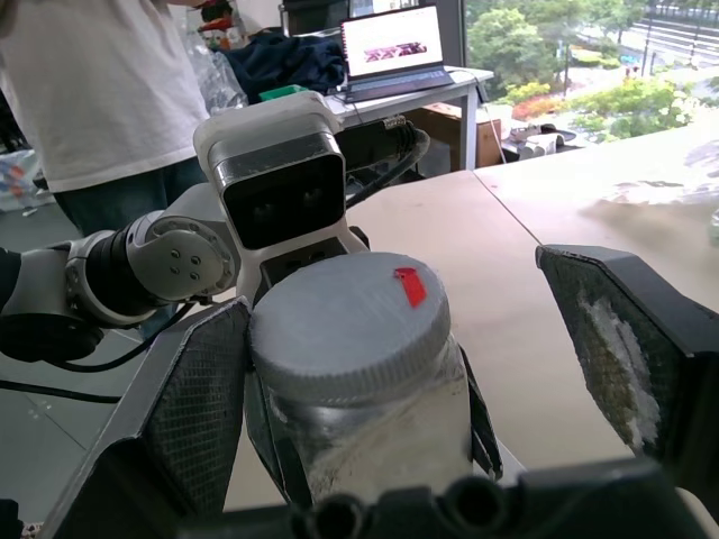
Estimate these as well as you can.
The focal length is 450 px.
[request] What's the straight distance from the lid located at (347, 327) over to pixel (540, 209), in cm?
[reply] approx. 47.8 centimetres
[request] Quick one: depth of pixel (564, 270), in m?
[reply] approx. 0.089 metres
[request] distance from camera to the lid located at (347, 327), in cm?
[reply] approx. 9.6 centimetres
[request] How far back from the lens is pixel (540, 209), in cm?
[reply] approx. 51.4 centimetres
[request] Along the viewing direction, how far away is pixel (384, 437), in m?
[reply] approx. 0.095 metres
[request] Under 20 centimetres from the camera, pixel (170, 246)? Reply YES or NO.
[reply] NO
